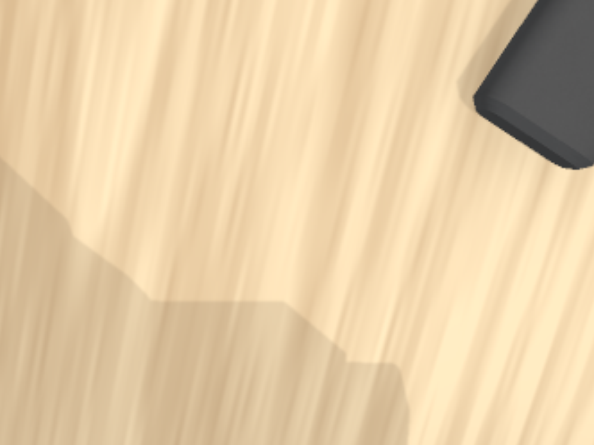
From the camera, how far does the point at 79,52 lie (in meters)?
0.176

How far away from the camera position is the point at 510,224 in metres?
0.191

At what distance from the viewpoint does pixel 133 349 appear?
0.612 ft

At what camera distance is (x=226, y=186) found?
0.601ft

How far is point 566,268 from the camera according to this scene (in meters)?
0.194

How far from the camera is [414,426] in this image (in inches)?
7.72

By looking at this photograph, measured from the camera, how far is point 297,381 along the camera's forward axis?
192mm

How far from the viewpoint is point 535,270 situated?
0.193 m

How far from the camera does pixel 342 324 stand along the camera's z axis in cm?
19.1
